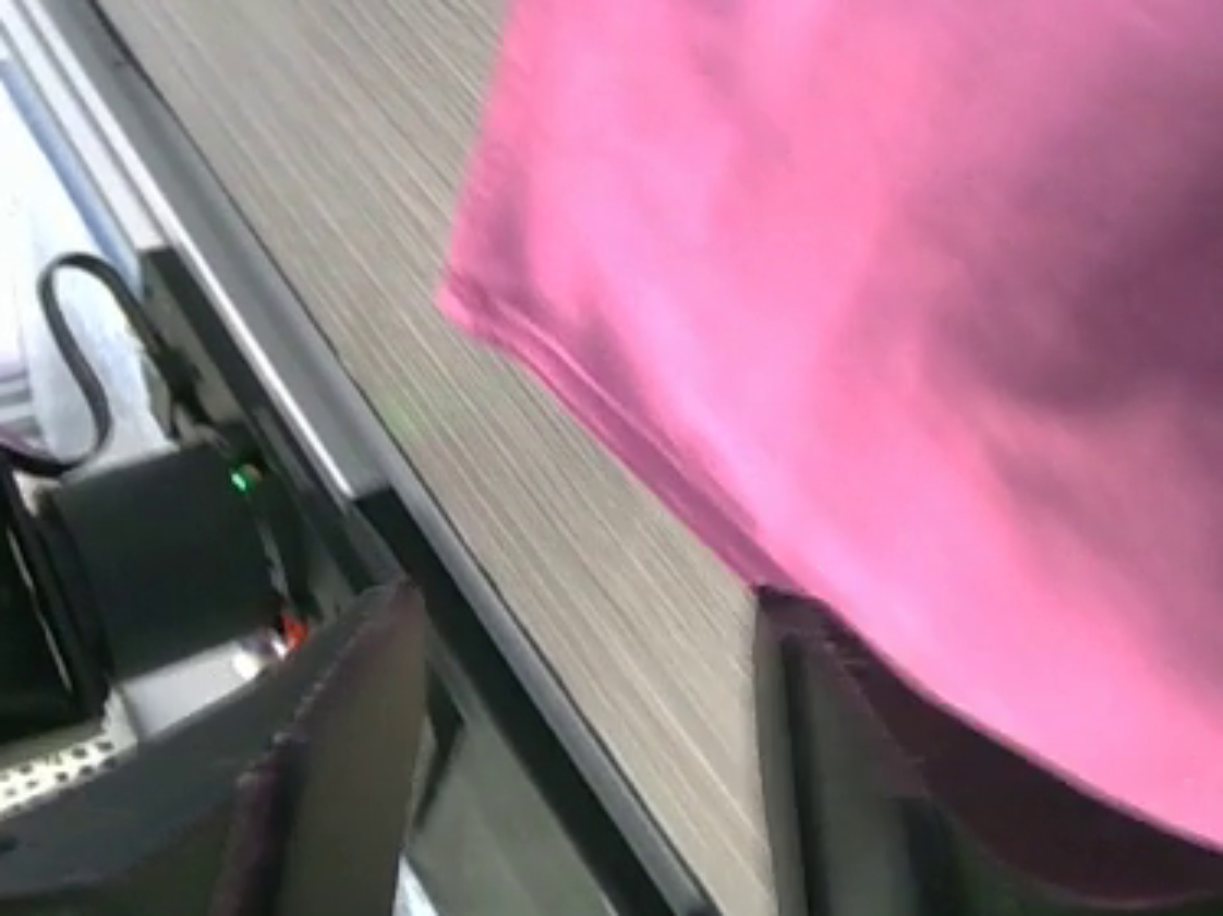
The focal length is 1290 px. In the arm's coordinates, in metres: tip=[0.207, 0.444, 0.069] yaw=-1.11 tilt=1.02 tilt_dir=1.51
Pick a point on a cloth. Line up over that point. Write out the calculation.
Cloth: pixel (1061, 175)
Going straight down, the gripper lands at: (908, 502)
Offset right in the picture ≈ 0.019 m
Offset up in the picture ≈ 0.049 m
Picture right, in the arm's axes = (cos(yaw), sin(yaw)) = (cos(-1.11), sin(-1.11)) = (0.445, -0.896)
Picture up, in the arm's axes = (-sin(yaw), cos(yaw)) = (0.896, 0.445)
Move = offset right · picture right + offset up · picture up = 0.019 · (0.445, -0.896) + 0.049 · (0.896, 0.445) = (0.052, 0.005) m
Goal = tip + move = (0.207, 0.444) + (0.052, 0.005) = (0.259, 0.449) m
Distance to move = √(0.052² + 0.005²) = 0.052 m
Lined up to begin with (within 0.02 m)? 0.052 ≥ 0.02, so no
